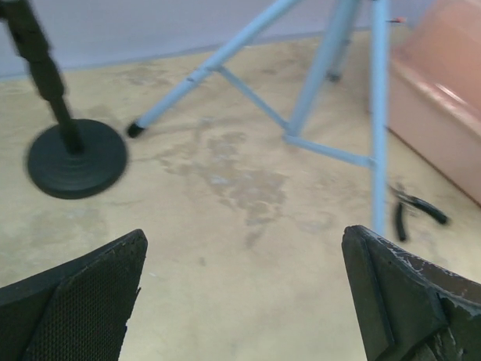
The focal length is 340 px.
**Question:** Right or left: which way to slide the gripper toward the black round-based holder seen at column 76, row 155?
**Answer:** Left, judging by the image.

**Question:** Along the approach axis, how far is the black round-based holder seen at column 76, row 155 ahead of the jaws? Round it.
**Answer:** That'd be 20 centimeters.

